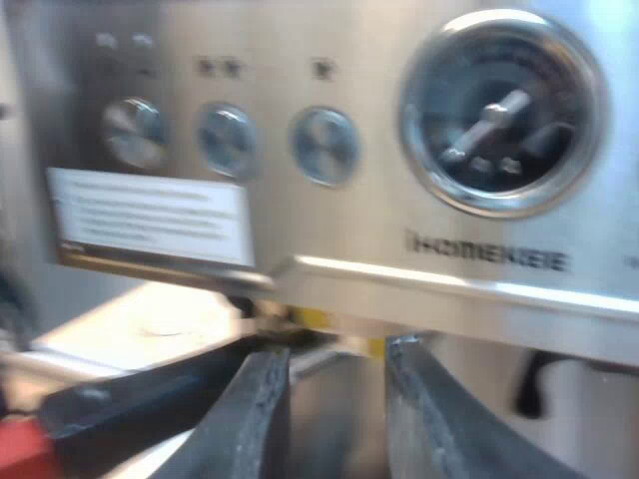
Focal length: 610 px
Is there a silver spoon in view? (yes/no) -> No
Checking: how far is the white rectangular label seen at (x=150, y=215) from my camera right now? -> I'd estimate 20.1 centimeters.
